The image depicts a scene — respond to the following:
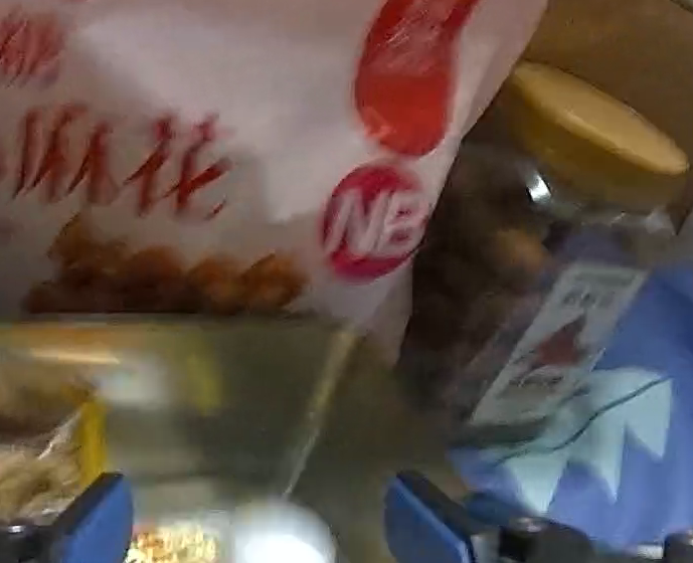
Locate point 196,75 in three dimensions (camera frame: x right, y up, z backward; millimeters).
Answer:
(-44, 63, -218)

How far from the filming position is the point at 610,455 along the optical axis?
1.253 feet

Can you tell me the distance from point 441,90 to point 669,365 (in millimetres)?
289

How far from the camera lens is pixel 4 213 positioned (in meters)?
0.219

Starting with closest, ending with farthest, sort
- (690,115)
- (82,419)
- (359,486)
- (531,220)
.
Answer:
1. (82,419)
2. (359,486)
3. (531,220)
4. (690,115)

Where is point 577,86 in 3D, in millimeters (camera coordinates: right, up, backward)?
(115, 96, -349)

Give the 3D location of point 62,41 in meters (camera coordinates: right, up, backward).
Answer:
(-0.079, 0.070, -0.196)

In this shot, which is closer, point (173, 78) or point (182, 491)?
point (173, 78)

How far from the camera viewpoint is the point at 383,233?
0.270 meters

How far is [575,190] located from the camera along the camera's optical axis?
305mm

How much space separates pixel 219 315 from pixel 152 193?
5.2 cm

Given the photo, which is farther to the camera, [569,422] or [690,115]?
[690,115]

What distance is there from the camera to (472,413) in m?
0.351

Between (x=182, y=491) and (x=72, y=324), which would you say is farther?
(x=182, y=491)

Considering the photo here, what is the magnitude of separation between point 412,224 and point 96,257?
114 millimetres

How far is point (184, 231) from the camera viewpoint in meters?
0.237

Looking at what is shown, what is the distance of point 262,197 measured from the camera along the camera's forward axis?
0.242 meters

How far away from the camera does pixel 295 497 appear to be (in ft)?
0.988

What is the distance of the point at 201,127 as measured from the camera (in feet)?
0.734

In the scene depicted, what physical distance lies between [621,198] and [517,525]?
0.236 m

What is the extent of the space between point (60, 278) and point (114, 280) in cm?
1.8

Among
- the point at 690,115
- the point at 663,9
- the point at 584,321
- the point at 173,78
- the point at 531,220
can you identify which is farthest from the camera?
the point at 690,115

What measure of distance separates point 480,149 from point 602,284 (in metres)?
0.082
